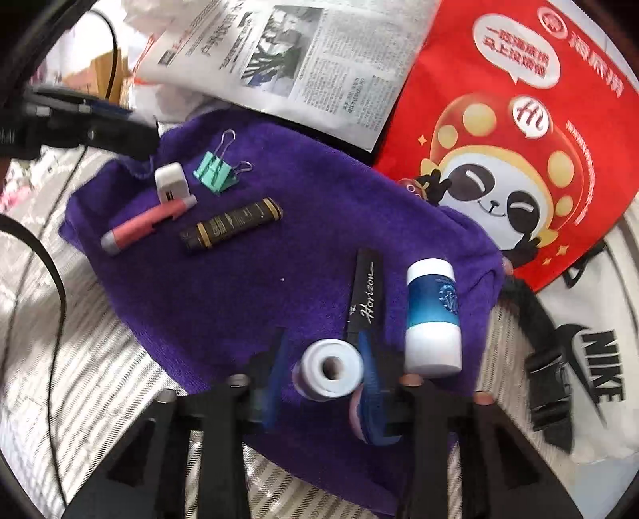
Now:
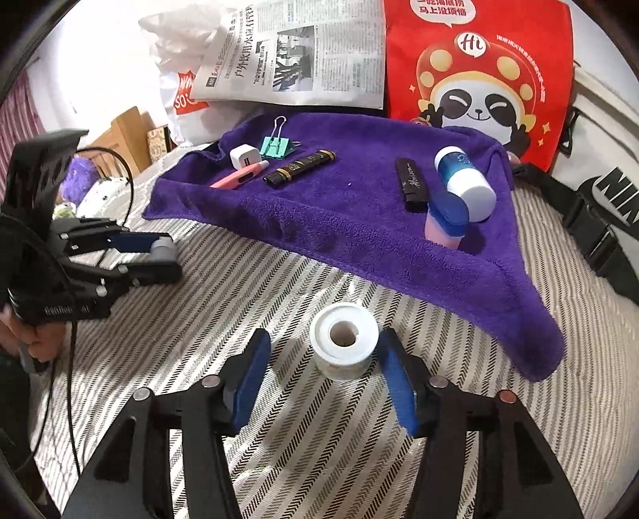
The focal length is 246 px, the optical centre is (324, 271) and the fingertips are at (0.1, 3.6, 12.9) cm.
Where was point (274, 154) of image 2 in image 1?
[209, 184]
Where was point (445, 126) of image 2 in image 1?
[444, 206]
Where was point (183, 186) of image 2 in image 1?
[83, 226]
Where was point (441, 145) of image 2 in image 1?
[427, 239]
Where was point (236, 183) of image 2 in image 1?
[147, 230]
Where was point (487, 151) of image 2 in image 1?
[481, 263]
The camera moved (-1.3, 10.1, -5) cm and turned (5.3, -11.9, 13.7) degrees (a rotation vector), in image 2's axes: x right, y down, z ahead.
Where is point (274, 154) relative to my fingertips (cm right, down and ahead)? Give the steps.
Same point in image 1: (209, 184)
Lens distortion: too large to triangulate
Estimated depth ≈ 26.1 cm
Right of the camera ≈ -5.9 cm
Down from the camera ≈ -13.8 cm
From the fingertips = (right, down, depth) - fingertips = (-5.9, -13.8, 26.1) - (0.1, 3.6, 12.9) = (-6.0, -17.4, 13.2) cm
Between the fingers? no
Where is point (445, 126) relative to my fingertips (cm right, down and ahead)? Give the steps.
Same point in image 1: (444, 206)
Lens distortion: too large to triangulate
Estimated depth ≈ 22.6 cm
Right of the camera ≈ 14.2 cm
Down from the camera ≈ -17.0 cm
From the fingertips = (right, down, depth) - fingertips = (14.2, -17.0, 22.6) - (0.1, 3.6, 12.9) = (14.1, -20.6, 9.7) cm
Between the fingers? no
